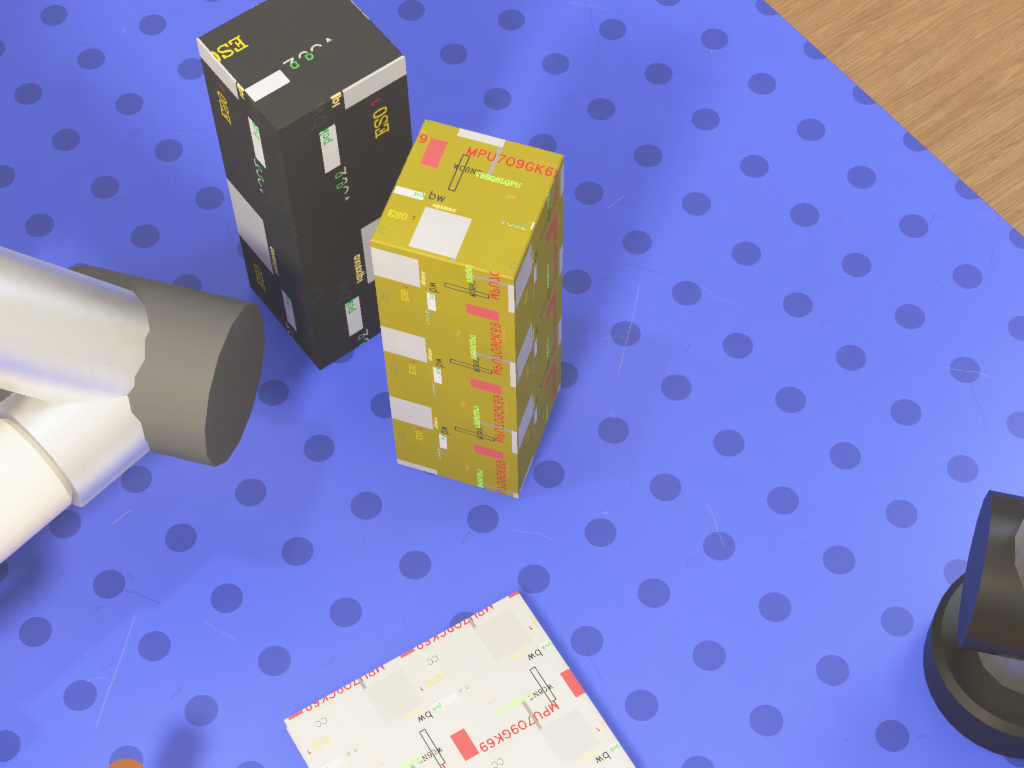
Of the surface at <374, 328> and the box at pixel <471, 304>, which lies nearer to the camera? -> The box at pixel <471, 304>.
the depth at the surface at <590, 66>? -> About 125.5 cm.
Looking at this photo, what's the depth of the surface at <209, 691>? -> About 104.6 cm.
